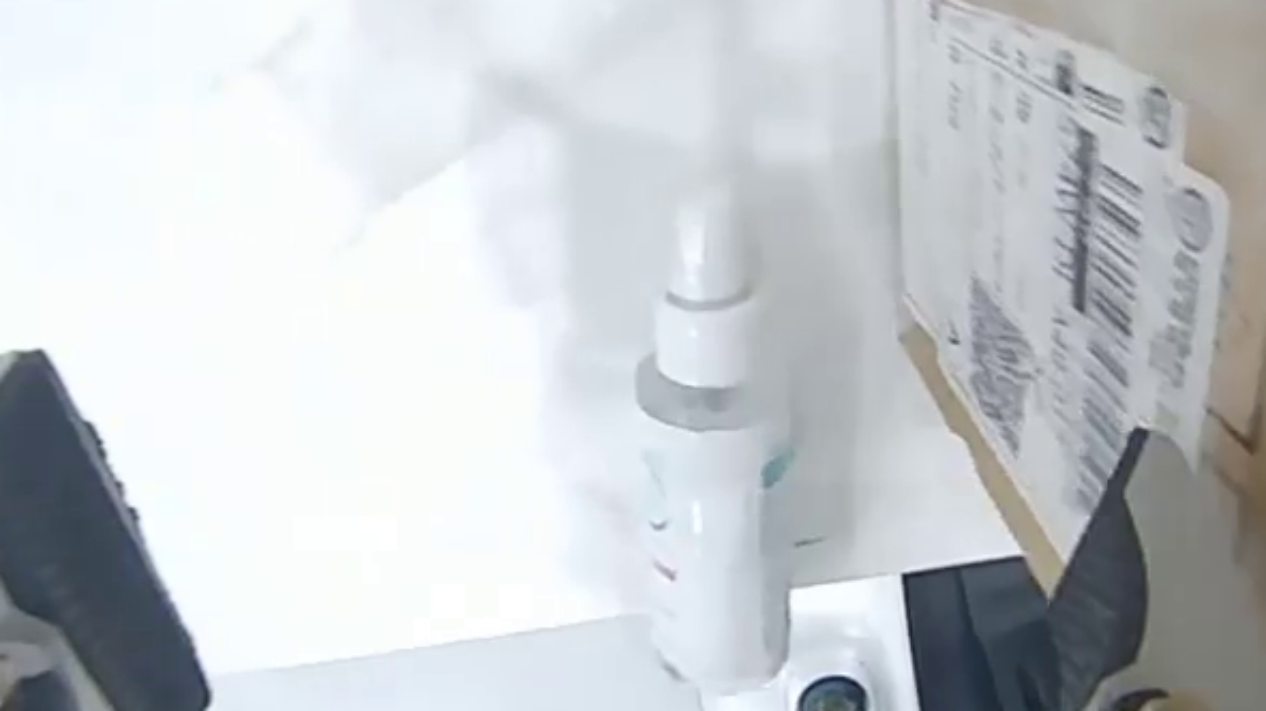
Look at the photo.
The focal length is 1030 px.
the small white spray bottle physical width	3.7 cm
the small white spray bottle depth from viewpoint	25.4 cm
